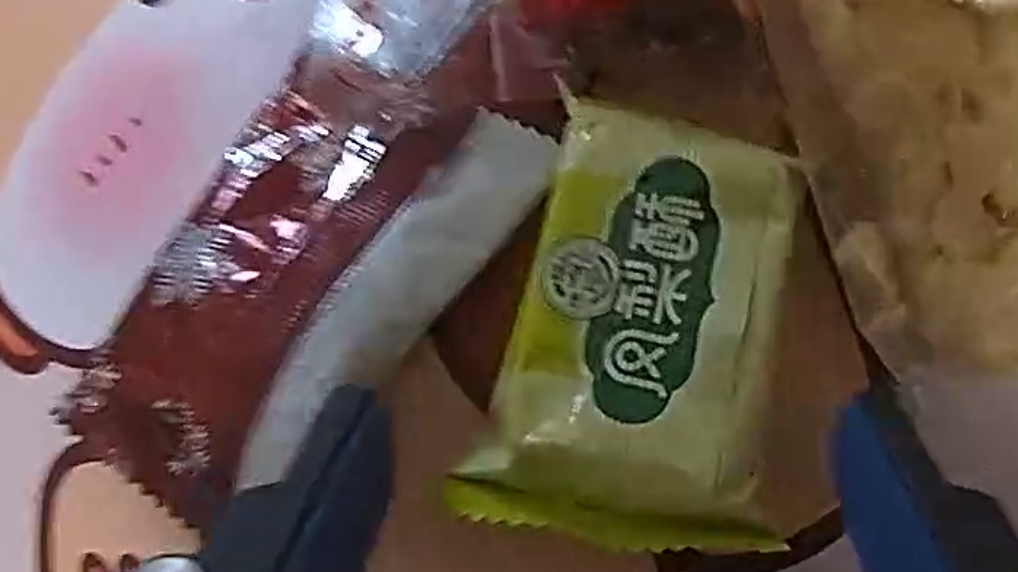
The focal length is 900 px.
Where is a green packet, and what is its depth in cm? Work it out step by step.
Pixel: (645, 340)
Endpoints: (608, 545), (694, 128)
Span in the image = sqrt((694 - 608)**2 + (545 - 128)**2) = 426 px
True span ~ 6.1 cm
Depth = focal length * true span / span in the image = 900 * 6.1 / 426 = 12.9 cm
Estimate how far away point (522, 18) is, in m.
0.14
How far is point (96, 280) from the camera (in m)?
0.14
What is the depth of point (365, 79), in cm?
14.9
